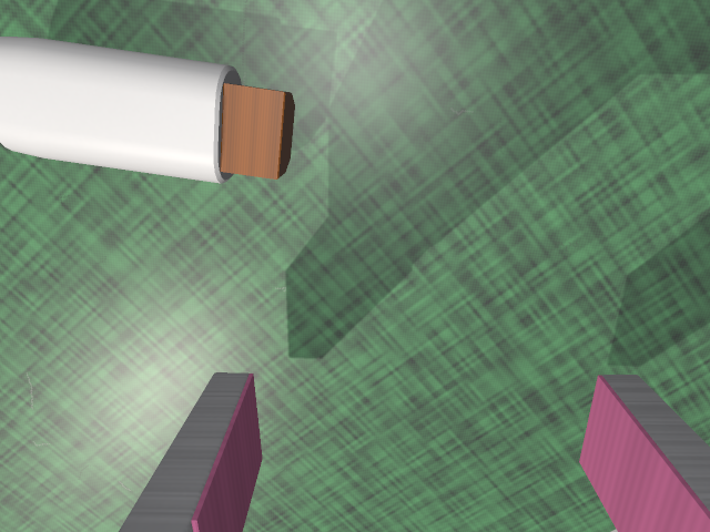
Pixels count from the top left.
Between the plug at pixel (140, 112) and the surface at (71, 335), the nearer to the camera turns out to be the plug at pixel (140, 112).
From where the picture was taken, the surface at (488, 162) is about 96 mm away.
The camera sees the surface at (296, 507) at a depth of 130 mm.
